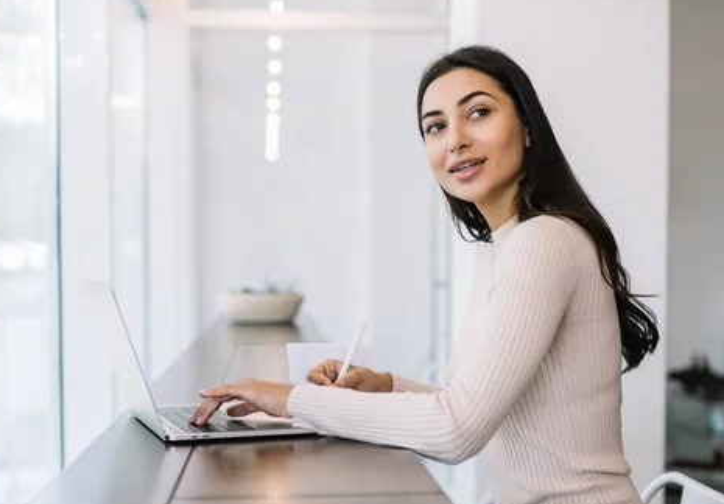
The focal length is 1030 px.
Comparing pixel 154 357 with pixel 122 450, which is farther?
pixel 154 357

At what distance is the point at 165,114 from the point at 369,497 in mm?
3885

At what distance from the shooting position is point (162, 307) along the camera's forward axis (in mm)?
4785

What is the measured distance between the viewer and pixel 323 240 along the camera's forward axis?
4910 mm

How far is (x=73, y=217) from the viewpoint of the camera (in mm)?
3049

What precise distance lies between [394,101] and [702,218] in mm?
2067

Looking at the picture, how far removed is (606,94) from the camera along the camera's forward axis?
3.60m

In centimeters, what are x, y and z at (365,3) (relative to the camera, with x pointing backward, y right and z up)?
(-490, 2, 118)

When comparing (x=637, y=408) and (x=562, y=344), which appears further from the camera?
(x=637, y=408)

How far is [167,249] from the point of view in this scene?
4808mm

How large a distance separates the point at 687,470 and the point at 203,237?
2.75 m

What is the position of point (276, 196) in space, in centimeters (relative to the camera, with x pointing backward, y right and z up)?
(-490, -41, 26)

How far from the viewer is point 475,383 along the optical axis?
4.21 feet

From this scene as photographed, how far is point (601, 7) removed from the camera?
359 cm

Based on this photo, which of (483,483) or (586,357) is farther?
(483,483)

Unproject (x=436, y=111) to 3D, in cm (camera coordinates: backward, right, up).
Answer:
(-159, 12, 22)

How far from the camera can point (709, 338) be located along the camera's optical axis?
5.75m

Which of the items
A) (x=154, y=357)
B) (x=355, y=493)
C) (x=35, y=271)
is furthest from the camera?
(x=154, y=357)

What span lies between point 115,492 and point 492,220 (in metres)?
0.72

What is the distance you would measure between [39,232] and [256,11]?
7.90 ft

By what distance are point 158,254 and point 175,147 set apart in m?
0.51

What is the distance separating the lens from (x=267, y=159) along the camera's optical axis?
16.1 feet

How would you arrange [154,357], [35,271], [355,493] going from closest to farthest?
[355,493] < [35,271] < [154,357]
